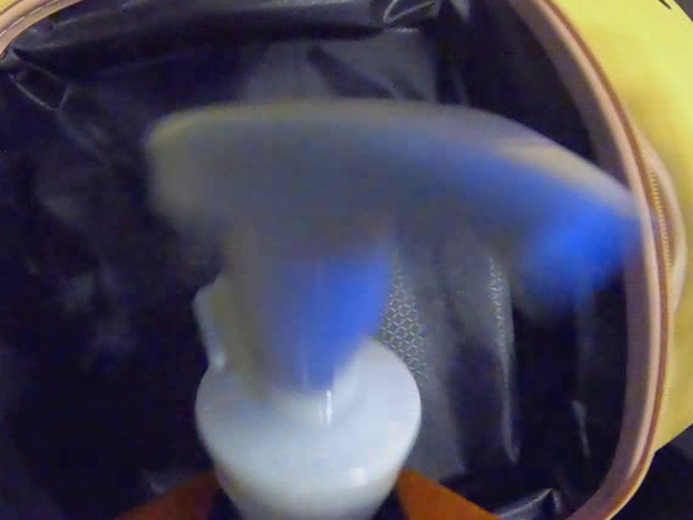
Question: Less than 3 centimetres from the camera: is that where the surface at [271, 506] is? Return a boolean.
Answer: false

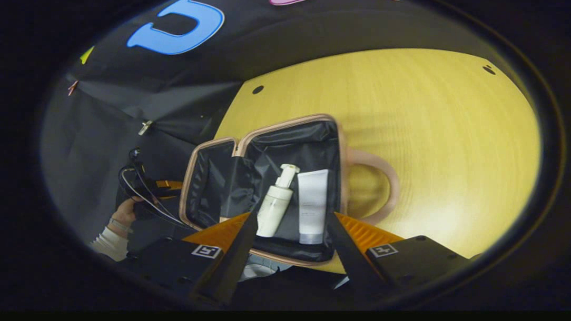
Question: Less than 10 centimetres from the camera: is that where the white pump bottle at [275, 203] is? Return a boolean.
Answer: false

